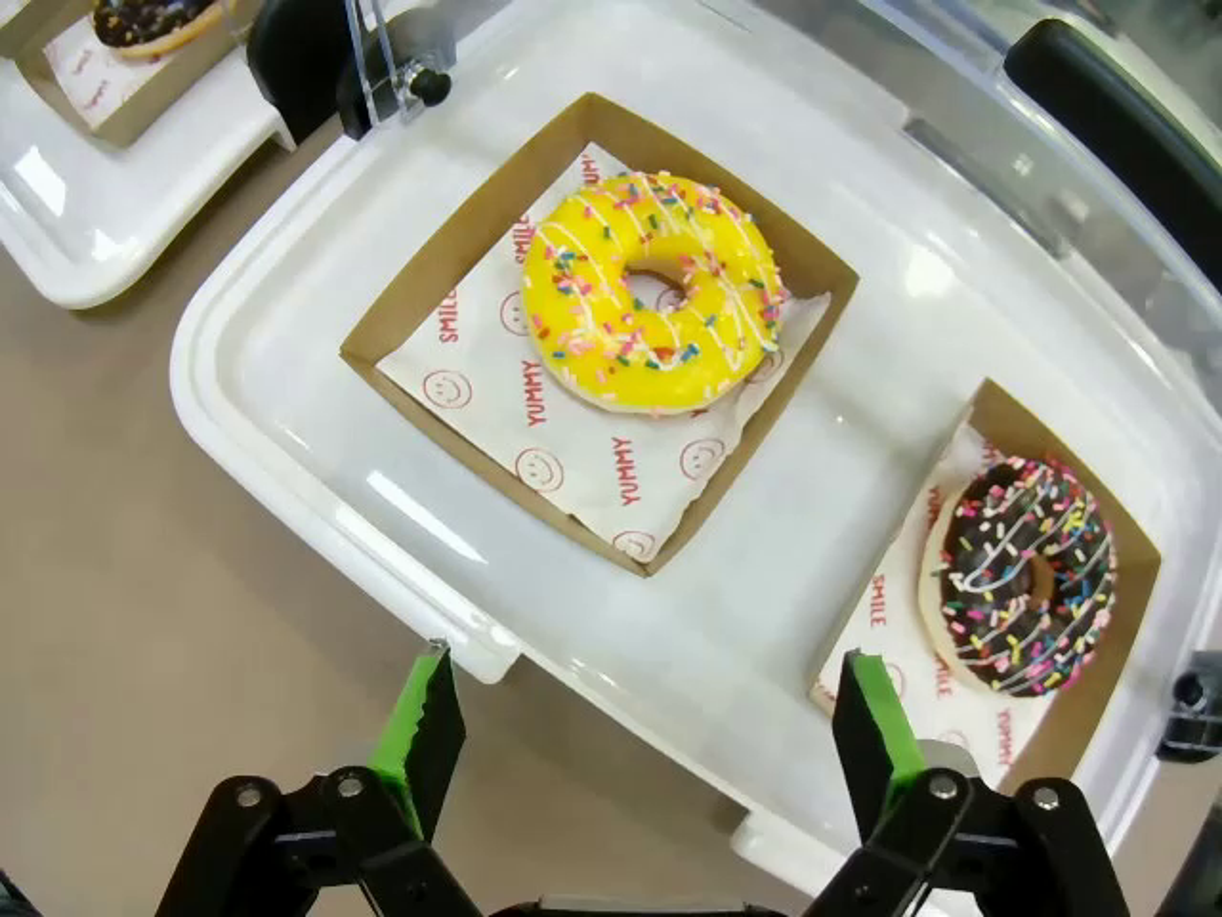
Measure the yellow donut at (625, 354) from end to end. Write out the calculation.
True size ≈ 9.3 cm
Opposite edges: (524, 292), (783, 292)
Size in pixels = 783 - 524 = 259 px
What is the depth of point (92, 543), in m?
0.23
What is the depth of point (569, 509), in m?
0.24
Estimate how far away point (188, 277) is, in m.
0.25
